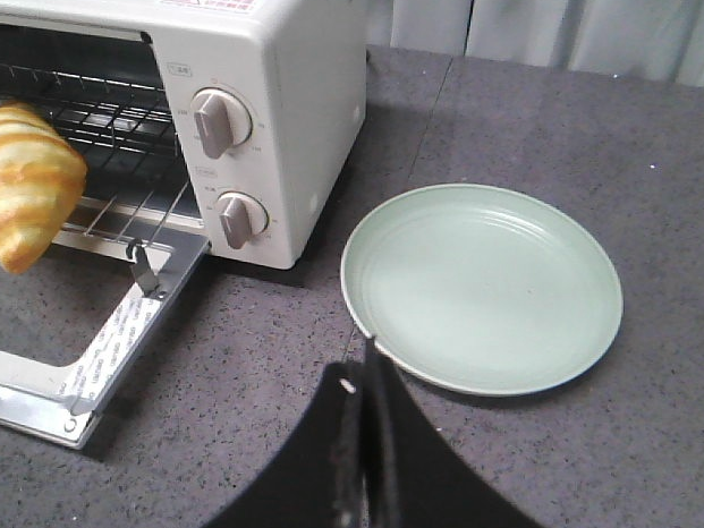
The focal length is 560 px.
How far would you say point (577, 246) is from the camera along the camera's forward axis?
428 mm

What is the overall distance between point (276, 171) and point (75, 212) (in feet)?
0.62

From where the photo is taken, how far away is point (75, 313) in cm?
41.1

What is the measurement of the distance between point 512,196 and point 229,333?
252 millimetres

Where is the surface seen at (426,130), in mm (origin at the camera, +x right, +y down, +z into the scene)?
(77, -137, 572)

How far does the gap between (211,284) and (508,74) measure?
43.3 cm

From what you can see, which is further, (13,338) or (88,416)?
(13,338)

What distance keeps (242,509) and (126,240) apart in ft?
1.23

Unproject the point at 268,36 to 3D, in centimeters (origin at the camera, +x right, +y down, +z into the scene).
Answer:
(-4.2, -11.4, 27.9)

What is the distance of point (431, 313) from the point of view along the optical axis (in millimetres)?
405

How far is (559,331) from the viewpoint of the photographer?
391 mm

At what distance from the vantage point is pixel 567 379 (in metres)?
0.34

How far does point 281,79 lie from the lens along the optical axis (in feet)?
0.99

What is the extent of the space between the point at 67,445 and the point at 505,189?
36.6cm

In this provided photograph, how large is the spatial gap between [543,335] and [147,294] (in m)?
0.27

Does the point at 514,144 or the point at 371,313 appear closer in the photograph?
the point at 371,313

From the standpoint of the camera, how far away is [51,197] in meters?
0.35

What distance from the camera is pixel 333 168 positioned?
450mm

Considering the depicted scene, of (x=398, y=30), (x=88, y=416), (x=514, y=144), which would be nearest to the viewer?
(x=88, y=416)

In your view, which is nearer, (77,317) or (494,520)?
(494,520)

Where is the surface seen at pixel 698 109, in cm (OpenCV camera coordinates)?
(37.0, -16.5, 59.7)

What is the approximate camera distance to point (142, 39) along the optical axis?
0.29m

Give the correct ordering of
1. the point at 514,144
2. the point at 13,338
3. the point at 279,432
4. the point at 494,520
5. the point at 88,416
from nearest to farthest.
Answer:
the point at 494,520 → the point at 88,416 → the point at 279,432 → the point at 13,338 → the point at 514,144
